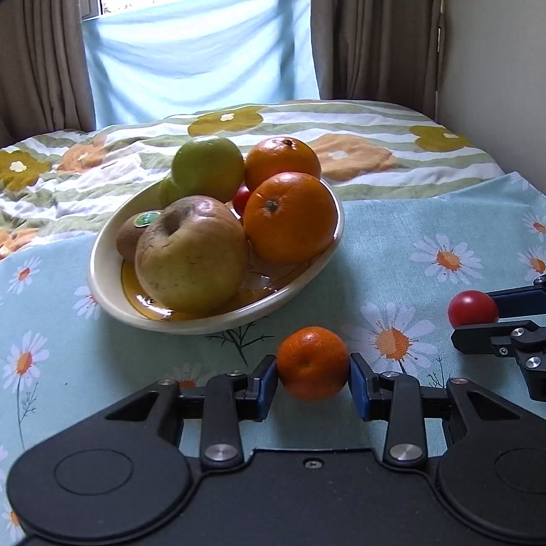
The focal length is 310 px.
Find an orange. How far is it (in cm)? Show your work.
Position in the image: (312, 359)
Opposite edges: (295, 331), (330, 396)
Apparent size = √((330 − 295)² + (396 − 331)²) = 74 px
Actual size ≈ 3.4 cm
Depth = focal length × actual size / apparent size = 310 × 3.4 / 74 = 14.2 cm
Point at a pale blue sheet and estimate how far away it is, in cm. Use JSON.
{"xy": [188, 56], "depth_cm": 105.2}
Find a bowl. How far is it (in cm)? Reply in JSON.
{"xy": [104, 270], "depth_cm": 19.8}
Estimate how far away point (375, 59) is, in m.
1.081
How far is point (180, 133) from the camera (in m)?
0.874
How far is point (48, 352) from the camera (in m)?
0.177
